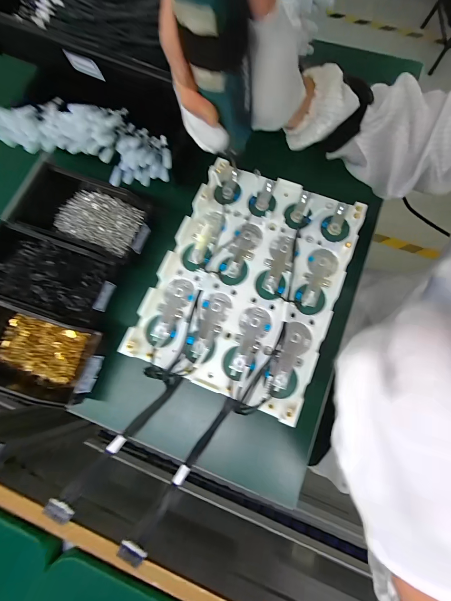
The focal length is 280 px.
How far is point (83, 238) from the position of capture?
0.441 m

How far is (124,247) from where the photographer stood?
1.439 feet

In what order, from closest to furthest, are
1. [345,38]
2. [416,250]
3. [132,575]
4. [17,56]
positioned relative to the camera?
[132,575], [17,56], [416,250], [345,38]

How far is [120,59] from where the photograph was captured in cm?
36.1

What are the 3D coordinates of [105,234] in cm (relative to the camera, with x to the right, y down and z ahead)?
(-17.7, -10.3, 44.1)

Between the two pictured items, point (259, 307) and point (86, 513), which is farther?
point (86, 513)

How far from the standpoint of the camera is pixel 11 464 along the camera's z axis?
0.423 meters

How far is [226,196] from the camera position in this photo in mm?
315

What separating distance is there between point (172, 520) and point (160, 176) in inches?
19.77

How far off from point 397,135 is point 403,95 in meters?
0.033

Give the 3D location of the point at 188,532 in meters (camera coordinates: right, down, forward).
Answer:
(-0.049, 0.333, 0.421)

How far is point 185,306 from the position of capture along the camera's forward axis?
29.2 centimetres

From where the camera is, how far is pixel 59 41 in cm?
38.6

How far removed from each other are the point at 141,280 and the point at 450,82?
2.081 meters

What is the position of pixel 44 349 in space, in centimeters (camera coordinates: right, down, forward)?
(-26.0, 6.9, 44.3)

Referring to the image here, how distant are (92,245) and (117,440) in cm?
27.4

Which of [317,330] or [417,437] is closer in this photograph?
[417,437]

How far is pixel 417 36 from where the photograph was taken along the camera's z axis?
4.789ft

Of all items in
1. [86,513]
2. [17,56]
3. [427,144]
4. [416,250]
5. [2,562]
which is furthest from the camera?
[416,250]

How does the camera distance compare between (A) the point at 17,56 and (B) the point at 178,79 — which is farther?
(A) the point at 17,56

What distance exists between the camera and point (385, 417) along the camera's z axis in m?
0.083

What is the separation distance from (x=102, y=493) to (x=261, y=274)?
1.321 feet

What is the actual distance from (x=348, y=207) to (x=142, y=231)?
0.301 meters
